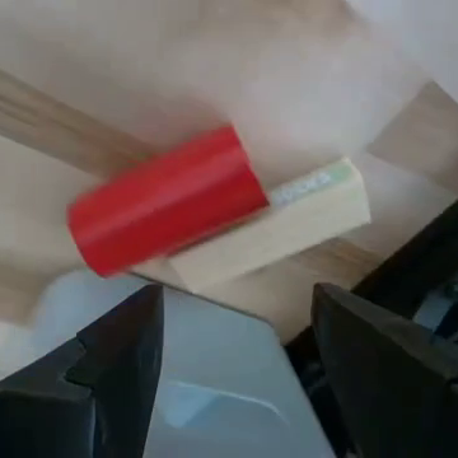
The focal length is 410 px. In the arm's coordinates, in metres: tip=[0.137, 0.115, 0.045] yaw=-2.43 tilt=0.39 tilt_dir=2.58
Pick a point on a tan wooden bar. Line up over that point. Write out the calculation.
Tan wooden bar: pixel (281, 228)
Where the gripper would land: (227, 222)
Gap right in the image ≈ 0.024 m
Gap up in the image ≈ -0.018 m
Image right, in the arm's axes = (cos(yaw), sin(yaw)) = (cos(-2.43), sin(-2.43)) = (-0.757, -0.653)
Image up, in the arm's axes = (-sin(yaw), cos(yaw)) = (0.653, -0.757)
Move = gap right * image right + gap up * image up = 0.024 * (-0.757, -0.653) + (-0.018) * (0.653, -0.757) = (-0.030, -0.002) m
Target = tip + move = (0.137, 0.115) + (-0.030, -0.002) = (0.107, 0.113) m
Length of the move = sqrt((-0.030)^2 + (-0.002)^2) = 0.030 m
Lined up already (within 0.02 m)? 0.030 >= 0.02, so no
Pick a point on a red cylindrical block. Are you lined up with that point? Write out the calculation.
Red cylindrical block: pixel (160, 201)
Where the gripper would land: (227, 222)
Gap right in the image ≈ -0.020 m
Gap up in the image ≈ 0.008 m
Image right, in the arm's axes = (cos(yaw), sin(yaw)) = (cos(-2.43), sin(-2.43)) = (-0.757, -0.653)
Image up, in the arm's axes = (-sin(yaw), cos(yaw)) = (0.653, -0.757)
Move = gap right * image right + gap up * image up = -0.020 * (-0.757, -0.653) + 0.008 * (0.653, -0.757) = (0.020, 0.007) m
Target = tip + move = (0.137, 0.115) + (0.020, 0.007) = (0.157, 0.122) m
Length of the move = sqrt(0.020^2 + 0.007^2) = 0.021 m
Lined up (within 0.02 m)? 0.021 >= 0.02, so no
